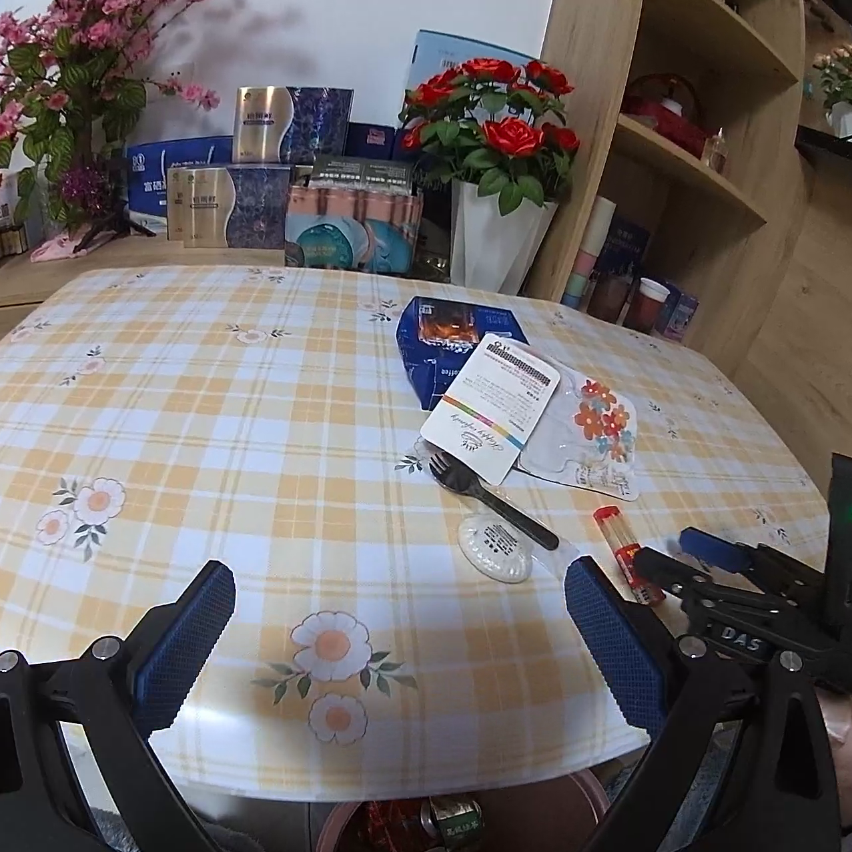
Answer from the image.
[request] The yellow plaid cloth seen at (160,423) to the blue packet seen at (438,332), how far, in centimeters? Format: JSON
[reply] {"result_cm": 27.6}
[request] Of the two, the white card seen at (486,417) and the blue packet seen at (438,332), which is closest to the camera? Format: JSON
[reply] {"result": "white card"}
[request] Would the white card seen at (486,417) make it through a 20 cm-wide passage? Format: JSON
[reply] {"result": true}
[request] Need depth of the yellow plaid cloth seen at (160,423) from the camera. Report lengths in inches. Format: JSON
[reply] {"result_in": 10.7}
